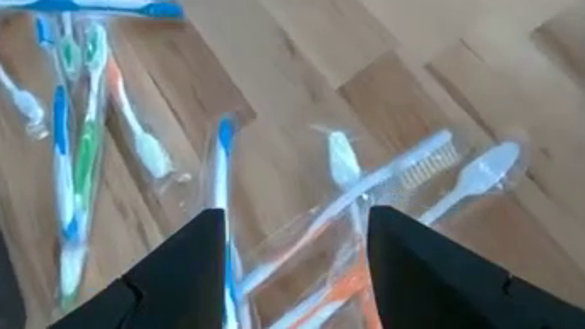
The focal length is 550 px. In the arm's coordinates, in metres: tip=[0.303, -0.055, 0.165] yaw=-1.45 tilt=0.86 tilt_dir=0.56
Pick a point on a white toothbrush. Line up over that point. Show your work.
White toothbrush: pixel (485, 172)
Spot straight below the gripper: (443, 299)
Gap right in the picture ≈ 0.029 m
Gap up in the picture ≈ 0.053 m
Picture right, in the arm's axes = (cos(yaw), sin(yaw)) = (cos(-1.45), sin(-1.45)) = (0.121, -0.993)
Picture up, in the arm's axes = (-sin(yaw), cos(yaw)) = (0.993, 0.121)
Move = gap right × picture right + gap up × picture up = 0.029 × (0.121, -0.993) + 0.053 × (0.993, 0.121) = (0.056, -0.022) m
Target = tip + move = (0.303, -0.055) + (0.056, -0.022) = (0.359, -0.077) m
Distance to move = √(0.056² + (-0.022)²) = 0.060 m
Lined up before moving (within 0.02 m)? 0.060 ≥ 0.02, so no
